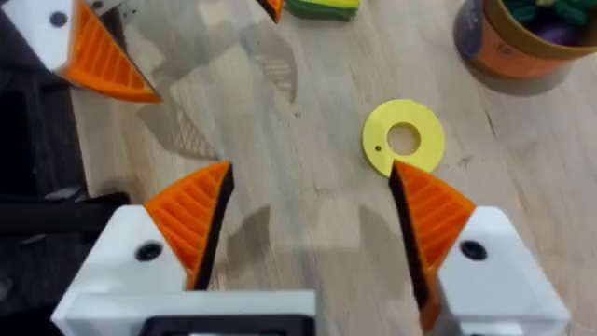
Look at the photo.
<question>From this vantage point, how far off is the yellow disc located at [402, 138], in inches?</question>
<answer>14.8 in.</answer>
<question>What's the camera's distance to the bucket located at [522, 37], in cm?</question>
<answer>It's roughly 30.2 cm from the lens.</answer>
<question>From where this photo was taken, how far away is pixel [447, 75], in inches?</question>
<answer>Somewhere near 15.5 in.</answer>
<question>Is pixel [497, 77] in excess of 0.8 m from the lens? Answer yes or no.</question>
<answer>no</answer>
